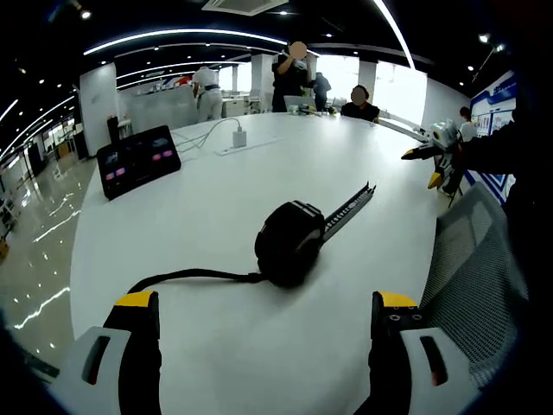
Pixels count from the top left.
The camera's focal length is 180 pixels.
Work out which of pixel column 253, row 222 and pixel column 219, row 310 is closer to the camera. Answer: Comparing how far pixel column 253, row 222 and pixel column 219, row 310 are from the camera, the nearer is pixel column 219, row 310.
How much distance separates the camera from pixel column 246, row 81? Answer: The distance between the camera and pixel column 246, row 81 comes out to 5.438 meters.
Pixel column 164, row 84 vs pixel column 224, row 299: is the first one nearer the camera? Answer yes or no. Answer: no
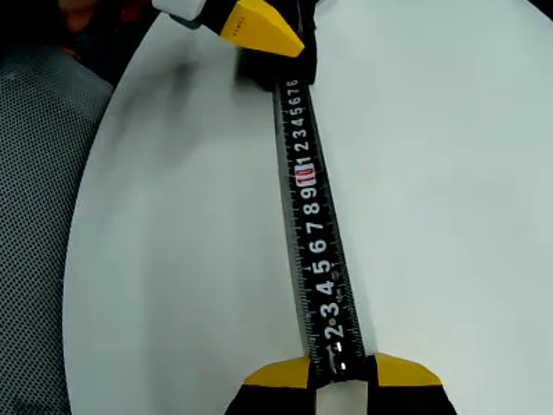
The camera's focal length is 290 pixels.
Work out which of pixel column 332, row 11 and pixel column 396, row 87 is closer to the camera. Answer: Comparing how far pixel column 332, row 11 and pixel column 396, row 87 are from the camera, the nearer is pixel column 396, row 87.
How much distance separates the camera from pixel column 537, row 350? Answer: The distance between the camera and pixel column 537, row 350 comes out to 0.093 meters.
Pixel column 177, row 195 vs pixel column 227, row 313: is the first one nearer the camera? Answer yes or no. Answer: no
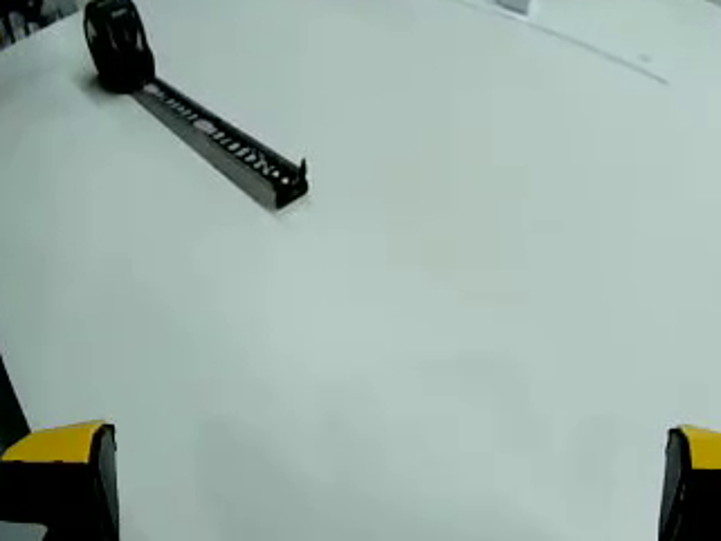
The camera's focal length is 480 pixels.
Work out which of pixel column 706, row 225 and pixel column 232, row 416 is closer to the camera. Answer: Comparing how far pixel column 706, row 225 and pixel column 232, row 416 are from the camera, the nearer is pixel column 232, row 416.
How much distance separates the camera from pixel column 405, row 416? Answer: The distance between the camera and pixel column 405, row 416 comes out to 0.196 meters.
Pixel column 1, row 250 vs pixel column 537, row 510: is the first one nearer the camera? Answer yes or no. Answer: no
